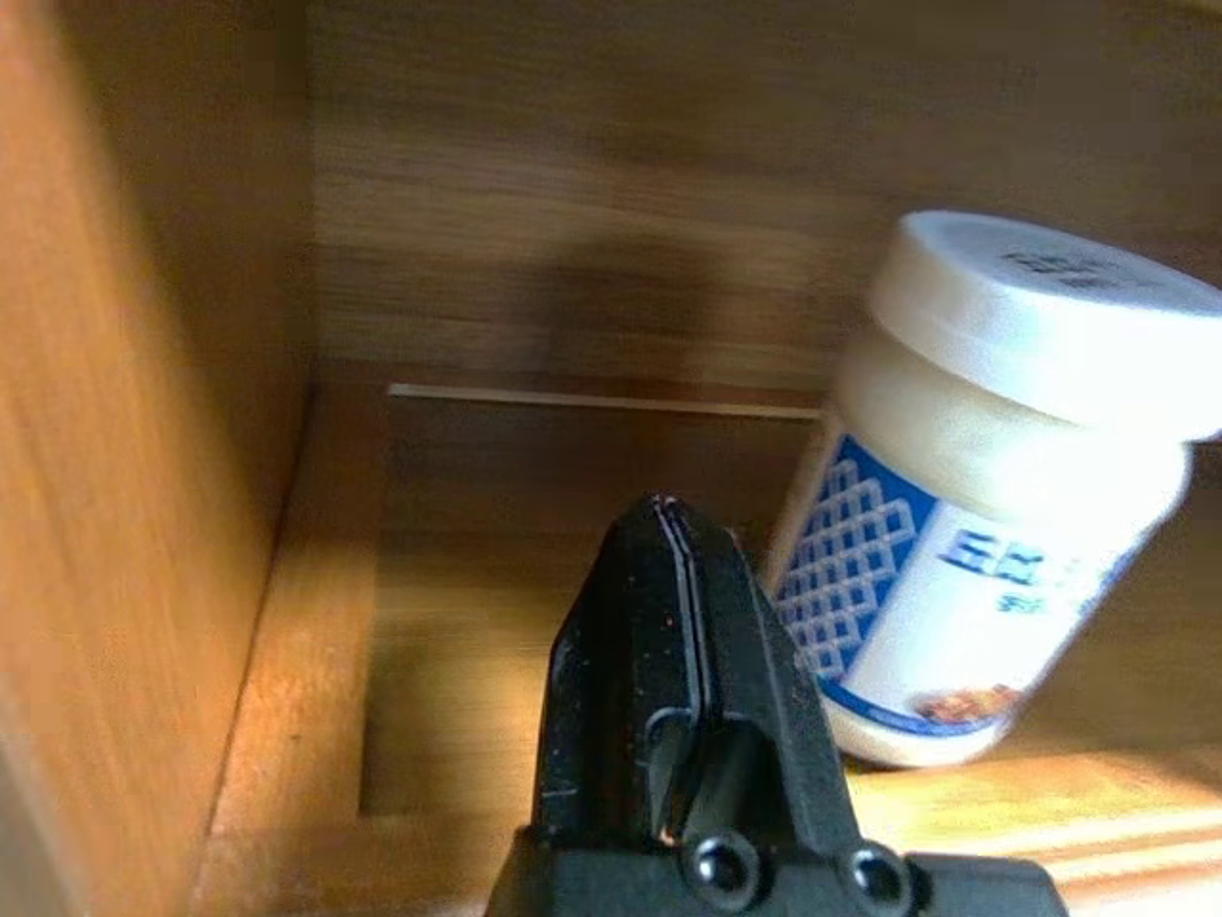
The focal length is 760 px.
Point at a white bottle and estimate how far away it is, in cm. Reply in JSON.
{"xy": [1028, 383], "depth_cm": 10.6}
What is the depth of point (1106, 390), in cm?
10.4
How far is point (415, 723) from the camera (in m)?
0.13
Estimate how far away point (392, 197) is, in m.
0.22
